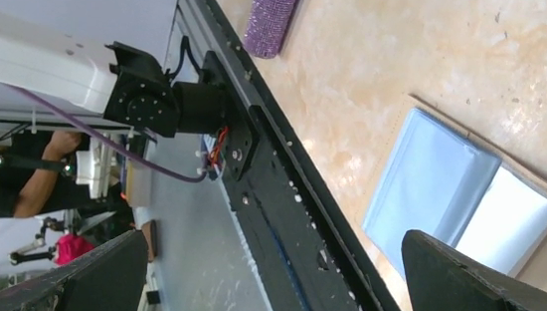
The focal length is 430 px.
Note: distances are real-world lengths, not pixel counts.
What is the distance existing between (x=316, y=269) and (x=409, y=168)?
0.146m

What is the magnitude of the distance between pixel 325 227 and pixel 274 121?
0.457 ft

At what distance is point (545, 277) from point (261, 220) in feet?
0.977

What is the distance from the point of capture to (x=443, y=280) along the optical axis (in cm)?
11.0

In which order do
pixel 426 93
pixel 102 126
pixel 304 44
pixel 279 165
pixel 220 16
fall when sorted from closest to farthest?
pixel 426 93 → pixel 304 44 → pixel 279 165 → pixel 220 16 → pixel 102 126

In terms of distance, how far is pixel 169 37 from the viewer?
79.6 cm

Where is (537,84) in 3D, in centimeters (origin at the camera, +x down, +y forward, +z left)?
(-3.5, 20.9, -13.0)

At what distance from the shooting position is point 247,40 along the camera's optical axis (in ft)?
1.401

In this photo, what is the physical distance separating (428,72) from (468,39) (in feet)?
0.106

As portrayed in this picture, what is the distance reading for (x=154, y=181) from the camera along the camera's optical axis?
877 mm

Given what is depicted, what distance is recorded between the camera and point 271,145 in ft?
1.480

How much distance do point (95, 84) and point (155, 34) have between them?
37.3 centimetres

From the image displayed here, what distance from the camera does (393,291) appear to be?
0.291 m

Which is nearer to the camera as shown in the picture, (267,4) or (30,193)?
(267,4)

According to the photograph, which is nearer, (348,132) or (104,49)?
(348,132)

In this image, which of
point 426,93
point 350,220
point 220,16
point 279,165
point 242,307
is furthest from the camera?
point 220,16

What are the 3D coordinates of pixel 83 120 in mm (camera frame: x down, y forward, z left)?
(-66, 825, 359)

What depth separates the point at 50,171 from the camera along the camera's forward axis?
1459mm

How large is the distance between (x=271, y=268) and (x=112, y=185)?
1204mm

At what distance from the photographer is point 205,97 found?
1.711 feet

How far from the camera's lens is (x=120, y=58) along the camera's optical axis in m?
0.472

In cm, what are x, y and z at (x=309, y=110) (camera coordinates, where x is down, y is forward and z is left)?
(-4.0, 39.1, -3.3)

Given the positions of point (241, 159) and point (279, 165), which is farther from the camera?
point (241, 159)
